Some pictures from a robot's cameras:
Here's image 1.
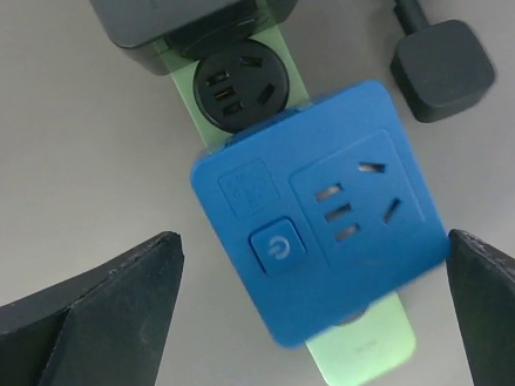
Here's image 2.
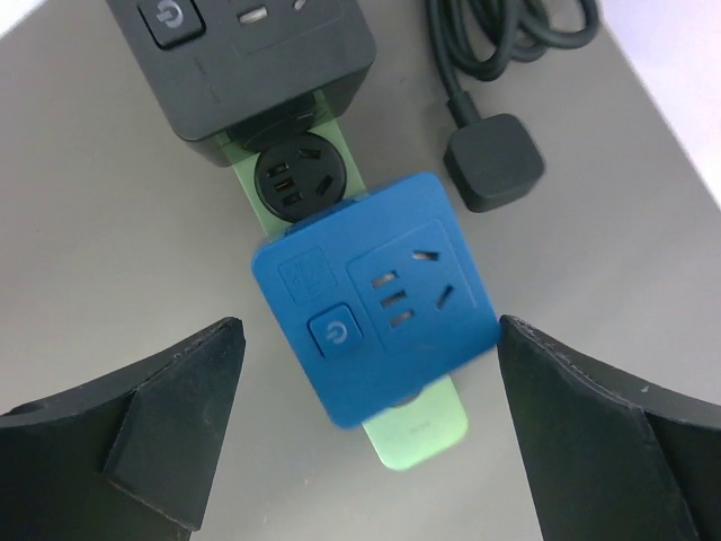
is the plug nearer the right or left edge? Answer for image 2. right
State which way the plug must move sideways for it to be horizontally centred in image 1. left
